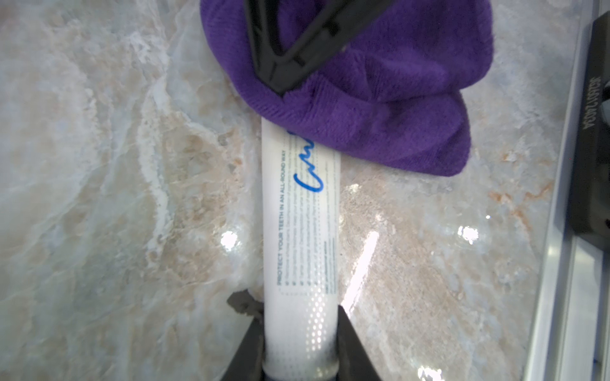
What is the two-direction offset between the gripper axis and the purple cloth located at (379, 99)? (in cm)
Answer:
In the gripper's own frame, pointing the fingers straight at the purple cloth located at (379, 99) calls for a shift of 3.8 cm right and 7.8 cm up.
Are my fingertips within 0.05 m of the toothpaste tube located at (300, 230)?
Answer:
Yep
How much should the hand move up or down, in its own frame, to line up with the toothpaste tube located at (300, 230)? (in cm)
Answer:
In the gripper frame, the vertical correction needed to align with the toothpaste tube located at (300, 230) is 3.4 cm up.
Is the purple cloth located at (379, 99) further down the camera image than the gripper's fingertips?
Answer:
Nope.
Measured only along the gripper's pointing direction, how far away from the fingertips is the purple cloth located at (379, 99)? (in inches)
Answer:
I'd say 2.0 in.
